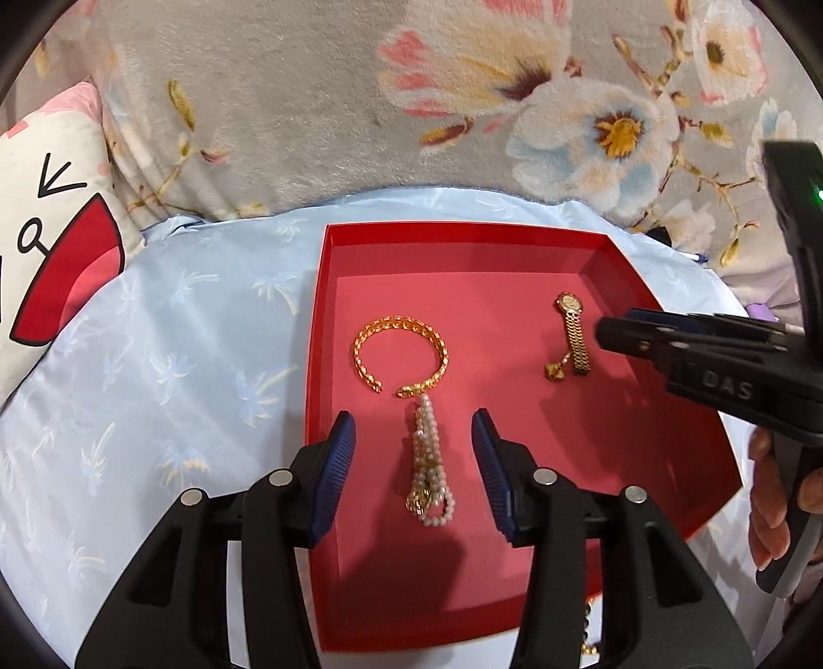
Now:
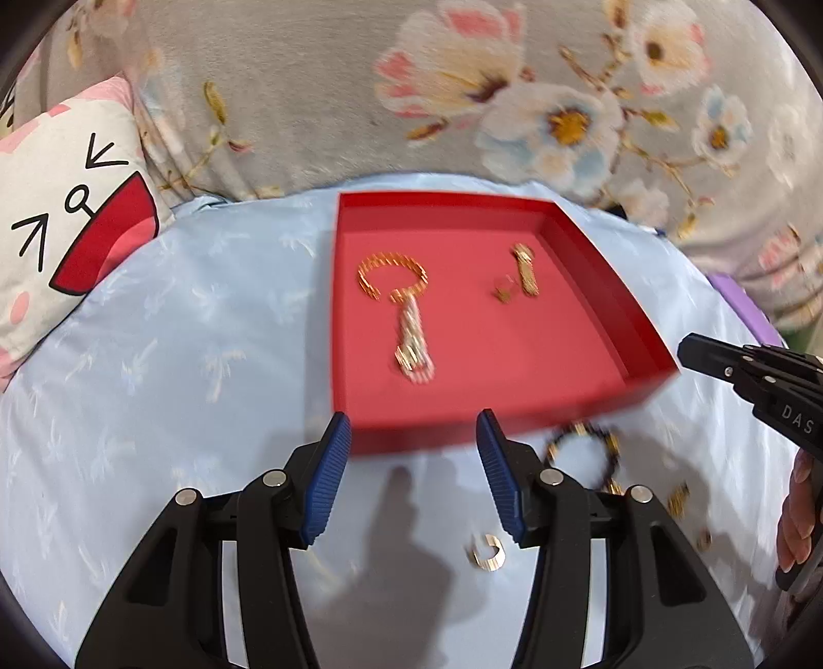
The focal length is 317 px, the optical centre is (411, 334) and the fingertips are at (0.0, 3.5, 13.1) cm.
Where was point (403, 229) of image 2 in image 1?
[415, 271]
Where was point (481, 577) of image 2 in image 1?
out of view
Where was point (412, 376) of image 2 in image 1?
[425, 522]
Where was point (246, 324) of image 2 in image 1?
[209, 414]
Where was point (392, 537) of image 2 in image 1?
out of view
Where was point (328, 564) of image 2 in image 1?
out of view
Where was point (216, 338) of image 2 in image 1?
[175, 435]
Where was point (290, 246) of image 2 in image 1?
[266, 296]
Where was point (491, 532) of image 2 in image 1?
out of view
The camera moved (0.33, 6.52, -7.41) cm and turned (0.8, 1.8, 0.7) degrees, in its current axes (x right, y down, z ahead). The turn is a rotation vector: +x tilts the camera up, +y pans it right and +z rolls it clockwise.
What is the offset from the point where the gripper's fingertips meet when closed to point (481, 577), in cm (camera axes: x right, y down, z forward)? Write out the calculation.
Match in image 1: out of view, so can't triangulate
Depth by eye: about 12.6 cm
Right of the camera: about 3.6 cm
Down from the camera: about 12.6 cm
Offset = (right, down, depth) - fingertips = (3.6, 12.6, 12.6) - (0.0, 3.5, 13.1) = (3.6, 9.1, -0.5) cm
Between the fingers? no
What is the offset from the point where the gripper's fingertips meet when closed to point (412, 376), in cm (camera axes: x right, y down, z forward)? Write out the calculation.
Match in image 1: (425, 522)
Lens distortion: too large to triangulate
Depth by eye: about 21.0 cm
Right of the camera = (x - centre x) * depth / focal length = (412 - 411) * 21.0 / 317 = 0.1 cm
Down from the camera = (y - centre y) * depth / focal length = (376 - 334) * 21.0 / 317 = 2.8 cm
Offset = (right, down, depth) - fingertips = (0.1, 2.8, 21.0) - (0.0, 3.5, 13.1) = (0.1, -0.7, 7.9) cm
Between the fingers? no
